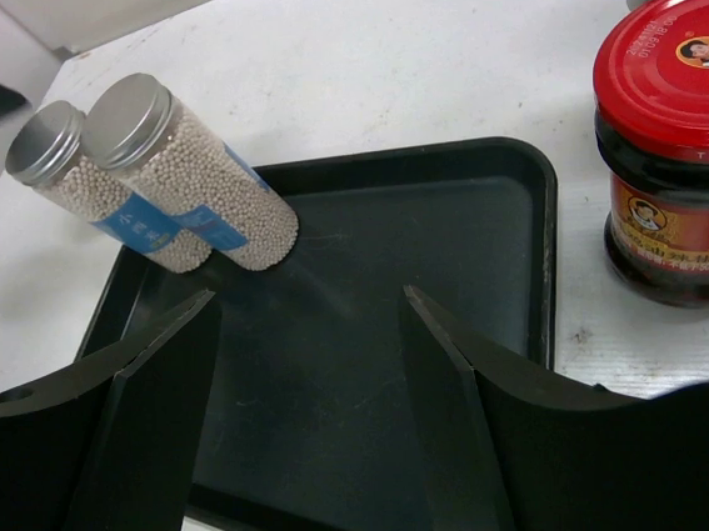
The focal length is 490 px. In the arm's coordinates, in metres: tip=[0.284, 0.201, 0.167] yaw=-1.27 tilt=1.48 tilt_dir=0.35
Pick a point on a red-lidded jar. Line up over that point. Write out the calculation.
Red-lidded jar: pixel (660, 61)
Spot straight below the gripper: (452, 411)
Offset right in the image: about 0.114 m
Offset up in the image: about 0.057 m
Image right, in the arm's axes = (cos(yaw), sin(yaw)) = (cos(-1.27), sin(-1.27)) = (0.296, -0.955)
Image up, in the arm's axes = (-sin(yaw), cos(yaw)) = (0.955, 0.296)
Move = offset right * image right + offset up * image up = 0.114 * (0.296, -0.955) + 0.057 * (0.955, 0.296) = (0.088, -0.092) m
Goal = tip + move = (0.284, 0.201) + (0.088, -0.092) = (0.372, 0.109) m
Length of the move = sqrt(0.088^2 + (-0.092)^2) = 0.127 m
Lined up before moving (within 0.02 m)? 0.127 >= 0.02, so no
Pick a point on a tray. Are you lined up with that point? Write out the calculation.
Tray: pixel (310, 444)
Spot straight below the gripper: (452, 411)
Offset right in the image: about -0.085 m
Offset up in the image: about -0.007 m
Image right, in the arm's axes = (cos(yaw), sin(yaw)) = (cos(-1.27), sin(-1.27)) = (0.296, -0.955)
Image up, in the arm's axes = (-sin(yaw), cos(yaw)) = (0.955, 0.296)
Move = offset right * image right + offset up * image up = -0.085 * (0.296, -0.955) + (-0.007) * (0.955, 0.296) = (-0.032, 0.079) m
Goal = tip + move = (0.284, 0.201) + (-0.032, 0.079) = (0.252, 0.280) m
Length of the move = sqrt((-0.032)^2 + 0.079^2) = 0.085 m
Lined up (within 0.02 m)? 0.085 >= 0.02, so no
